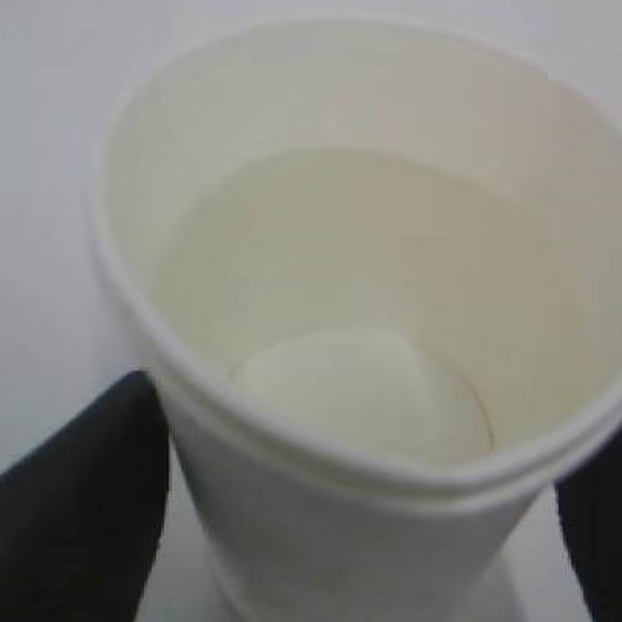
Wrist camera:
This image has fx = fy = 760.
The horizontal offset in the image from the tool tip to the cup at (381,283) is 0.4 centimetres to the right.
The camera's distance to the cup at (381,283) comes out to 15.3 centimetres.
